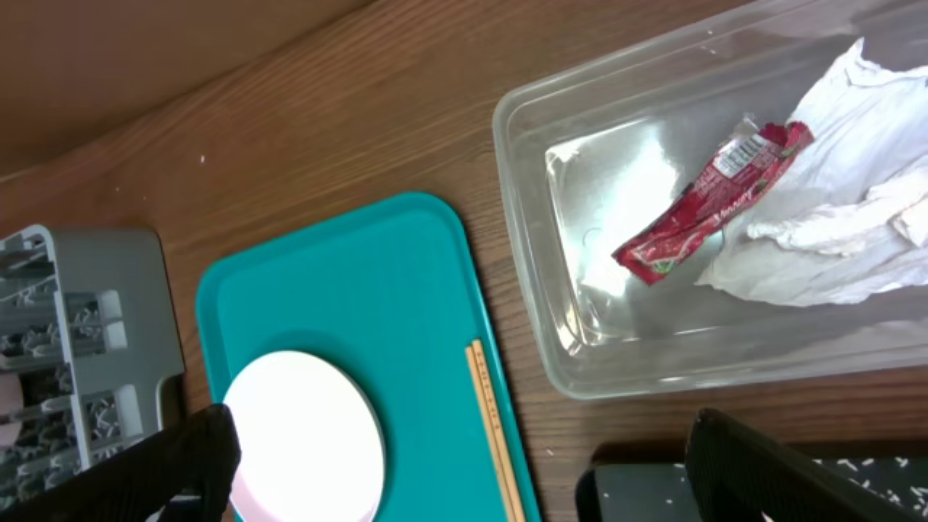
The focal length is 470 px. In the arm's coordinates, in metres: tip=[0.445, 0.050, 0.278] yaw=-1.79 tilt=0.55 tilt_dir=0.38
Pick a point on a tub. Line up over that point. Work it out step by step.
Tub: pixel (537, 290)
Spot straight below the gripper: (582, 310)
Gap right in the image: about -0.018 m
Gap up in the image: about 0.020 m
Image right, in the arm's axes = (cos(yaw), sin(yaw)) = (cos(-1.79), sin(-1.79)) = (-0.217, -0.976)
Image up, in the arm's axes = (-sin(yaw), cos(yaw)) = (0.976, -0.217)
Move = gap right * image right + gap up * image up = -0.018 * (-0.217, -0.976) + 0.020 * (0.976, -0.217) = (0.023, 0.013) m
Target = tip + move = (0.445, 0.050) + (0.023, 0.013) = (0.468, 0.063) m
Distance to move = sqrt(0.023^2 + 0.013^2) = 0.026 m
Lined up to begin with (within 0.02 m)? 0.026 >= 0.02, so no
